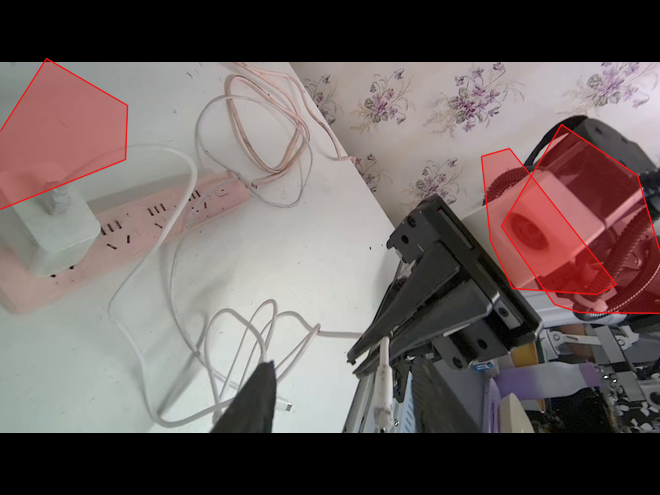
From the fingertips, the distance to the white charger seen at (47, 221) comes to 8.2in.
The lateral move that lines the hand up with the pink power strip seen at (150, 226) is 7.3in left.
